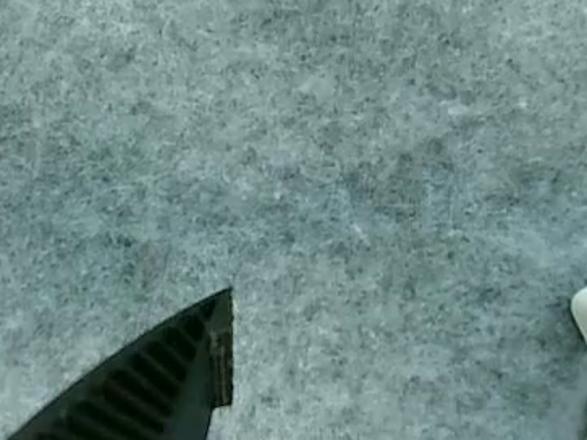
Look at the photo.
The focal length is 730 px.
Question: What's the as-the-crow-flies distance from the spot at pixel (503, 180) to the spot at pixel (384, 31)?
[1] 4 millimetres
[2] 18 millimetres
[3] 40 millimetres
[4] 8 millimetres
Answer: [3] 40 millimetres

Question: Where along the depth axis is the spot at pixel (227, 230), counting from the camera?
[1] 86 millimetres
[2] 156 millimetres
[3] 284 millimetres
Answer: [2] 156 millimetres

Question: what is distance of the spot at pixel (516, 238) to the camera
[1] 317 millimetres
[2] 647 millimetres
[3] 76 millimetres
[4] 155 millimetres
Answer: [4] 155 millimetres

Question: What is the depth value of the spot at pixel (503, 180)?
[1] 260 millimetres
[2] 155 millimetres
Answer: [2] 155 millimetres

